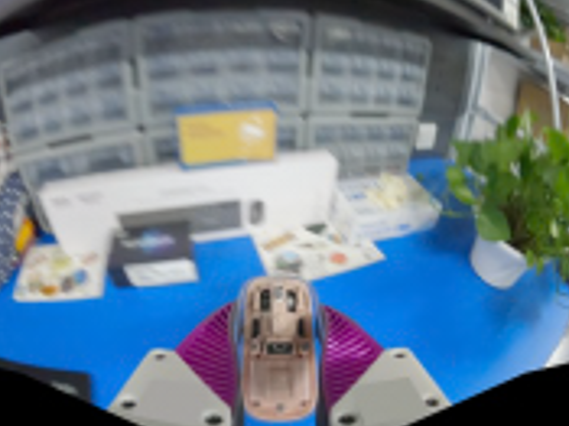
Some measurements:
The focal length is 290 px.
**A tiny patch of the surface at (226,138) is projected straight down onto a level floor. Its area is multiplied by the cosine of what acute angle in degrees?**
89

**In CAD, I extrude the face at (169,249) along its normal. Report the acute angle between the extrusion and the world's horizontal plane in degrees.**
85

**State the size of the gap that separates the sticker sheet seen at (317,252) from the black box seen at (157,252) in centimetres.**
11

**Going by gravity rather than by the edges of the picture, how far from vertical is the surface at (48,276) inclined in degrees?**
89

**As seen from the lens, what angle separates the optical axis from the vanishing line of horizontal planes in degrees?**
36

